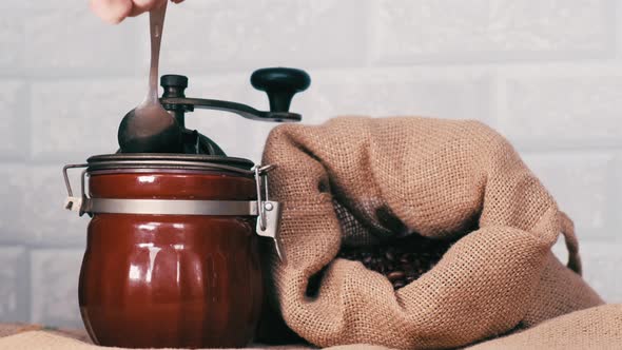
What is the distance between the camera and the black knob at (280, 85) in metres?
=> About 0.822 meters
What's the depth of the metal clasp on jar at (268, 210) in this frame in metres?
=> About 0.732 meters
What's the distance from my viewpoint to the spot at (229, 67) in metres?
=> About 1.029 meters
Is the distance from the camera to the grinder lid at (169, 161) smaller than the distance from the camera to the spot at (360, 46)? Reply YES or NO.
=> YES
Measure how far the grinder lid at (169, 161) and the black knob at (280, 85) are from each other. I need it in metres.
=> About 0.136 meters
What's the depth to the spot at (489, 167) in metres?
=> About 0.758 meters
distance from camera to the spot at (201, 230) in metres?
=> About 0.713 meters
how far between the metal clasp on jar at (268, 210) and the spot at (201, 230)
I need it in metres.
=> About 0.041 meters
